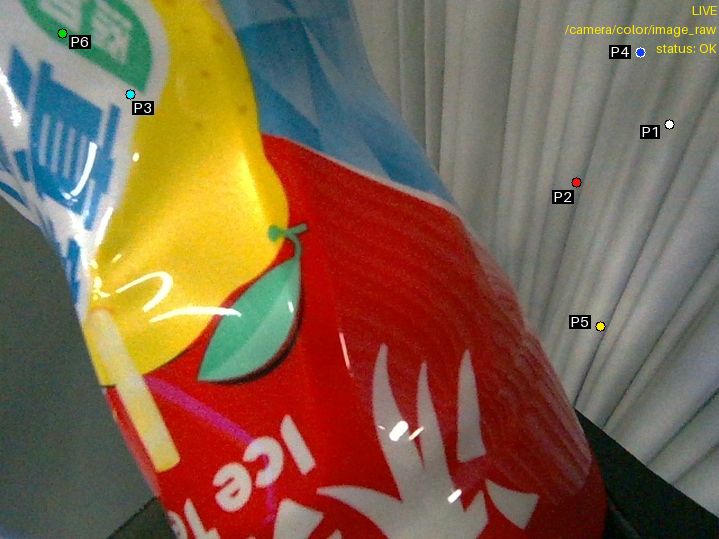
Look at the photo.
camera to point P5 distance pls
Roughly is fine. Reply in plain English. Close to 375 millimetres.
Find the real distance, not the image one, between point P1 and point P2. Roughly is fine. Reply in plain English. Somewhere around 85 millimetres.
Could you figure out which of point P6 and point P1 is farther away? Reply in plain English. It would be point P1.
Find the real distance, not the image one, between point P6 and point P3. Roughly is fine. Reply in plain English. Best guess: 10 millimetres.
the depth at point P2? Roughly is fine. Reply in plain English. Estimated at 354 millimetres.
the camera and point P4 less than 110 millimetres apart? nope
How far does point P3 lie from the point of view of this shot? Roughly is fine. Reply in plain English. I'd say 57 millimetres.
